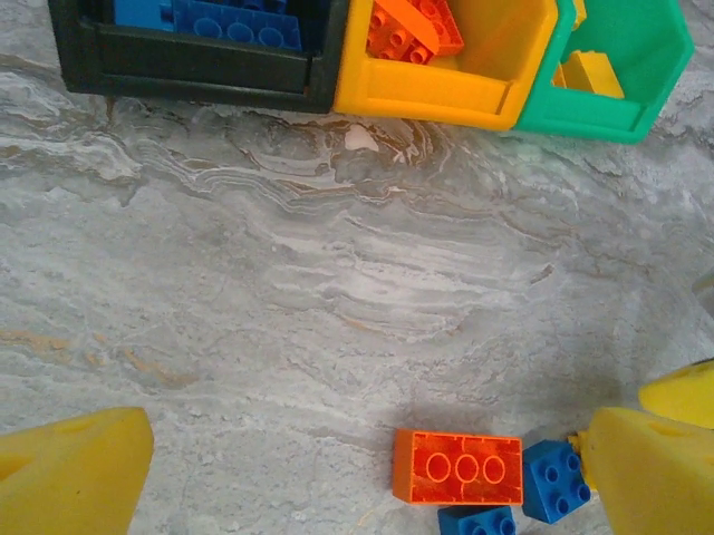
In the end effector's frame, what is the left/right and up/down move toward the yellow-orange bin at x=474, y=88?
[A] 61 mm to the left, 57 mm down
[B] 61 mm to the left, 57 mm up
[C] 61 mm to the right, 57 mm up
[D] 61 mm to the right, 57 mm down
C
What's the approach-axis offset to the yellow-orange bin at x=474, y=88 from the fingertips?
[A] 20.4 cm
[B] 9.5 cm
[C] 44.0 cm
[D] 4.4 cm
A
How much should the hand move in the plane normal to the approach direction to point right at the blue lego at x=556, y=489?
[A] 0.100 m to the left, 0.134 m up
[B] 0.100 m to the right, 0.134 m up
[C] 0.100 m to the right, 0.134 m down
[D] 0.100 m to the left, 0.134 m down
C
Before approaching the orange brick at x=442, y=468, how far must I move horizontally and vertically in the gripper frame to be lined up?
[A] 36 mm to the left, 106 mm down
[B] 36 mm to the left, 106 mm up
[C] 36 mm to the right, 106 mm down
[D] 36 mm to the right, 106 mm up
C
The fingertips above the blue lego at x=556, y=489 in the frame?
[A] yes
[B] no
A
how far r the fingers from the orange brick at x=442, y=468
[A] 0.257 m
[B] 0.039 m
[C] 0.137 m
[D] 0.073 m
C
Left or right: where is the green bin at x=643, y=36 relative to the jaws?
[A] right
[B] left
A
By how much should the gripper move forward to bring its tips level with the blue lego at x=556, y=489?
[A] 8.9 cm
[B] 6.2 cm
A
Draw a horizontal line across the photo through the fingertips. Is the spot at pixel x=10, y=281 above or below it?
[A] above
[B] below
A
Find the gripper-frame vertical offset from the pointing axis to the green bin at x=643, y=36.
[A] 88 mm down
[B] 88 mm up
B
